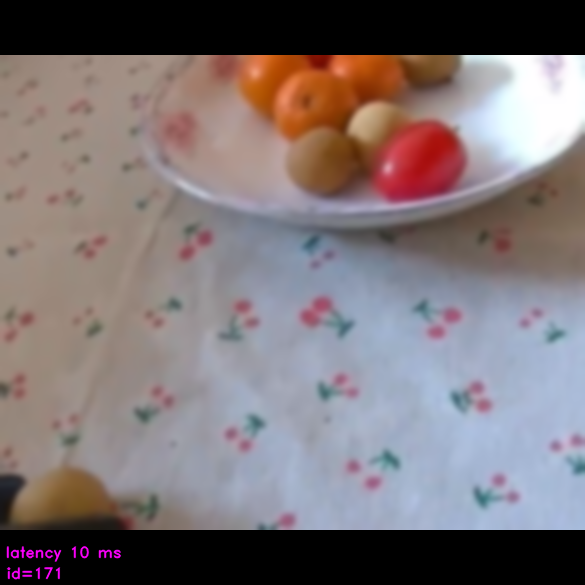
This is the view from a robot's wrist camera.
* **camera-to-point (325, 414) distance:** 20.0 cm.
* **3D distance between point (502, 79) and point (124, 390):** 20.8 cm.
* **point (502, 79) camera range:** 28.7 cm.
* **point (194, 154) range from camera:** 27.3 cm.
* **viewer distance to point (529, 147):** 24.7 cm.
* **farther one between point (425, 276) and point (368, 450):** Point (425, 276).
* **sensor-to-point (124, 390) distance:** 22.0 cm.
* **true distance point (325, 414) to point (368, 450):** 1.8 cm.
